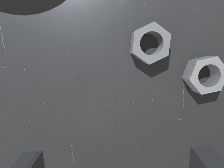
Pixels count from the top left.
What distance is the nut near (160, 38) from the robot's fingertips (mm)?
134 millimeters.
